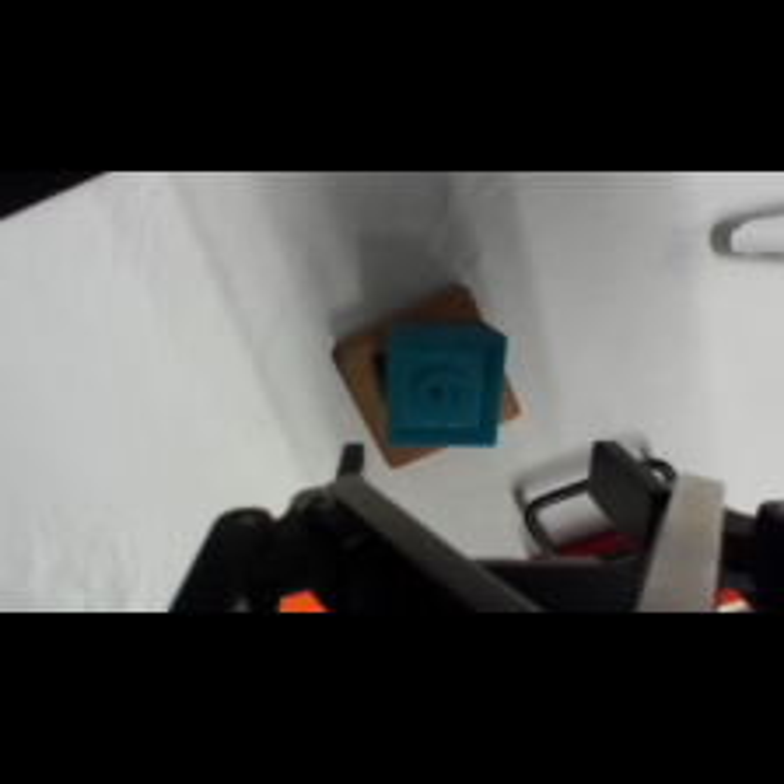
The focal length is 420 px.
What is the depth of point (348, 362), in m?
0.25
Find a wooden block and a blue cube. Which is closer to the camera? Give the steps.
Wooden block: at (355, 355), depth ≈ 24.6 cm
Blue cube: at (446, 383), depth ≈ 19.6 cm
Comparison: 19.6 < 24.6
Answer: blue cube
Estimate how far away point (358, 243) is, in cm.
26.3
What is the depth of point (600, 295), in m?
0.27
